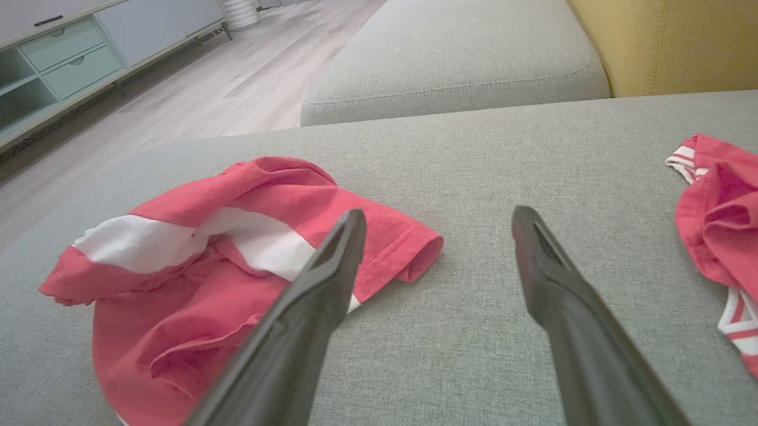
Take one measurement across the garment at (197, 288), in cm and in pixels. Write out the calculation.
Real span ≈ 20.6 cm
Opposite edges: (93, 352), (352, 194)
Span in pixels = √((352 − 93)² + (352 − 194)²) = 303 px
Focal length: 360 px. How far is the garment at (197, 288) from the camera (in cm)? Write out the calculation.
Distance = focal length × real span ÷ span in pixels = 360 × 20.6 ÷ 303 = 24.5 cm
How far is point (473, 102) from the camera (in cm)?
59.6
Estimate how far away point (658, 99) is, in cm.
39.9
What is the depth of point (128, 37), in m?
2.073
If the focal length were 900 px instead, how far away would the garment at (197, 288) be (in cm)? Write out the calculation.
Distance = focal length × real span ÷ span in pixels = 900 × 20.6 ÷ 303 = 61.2 cm
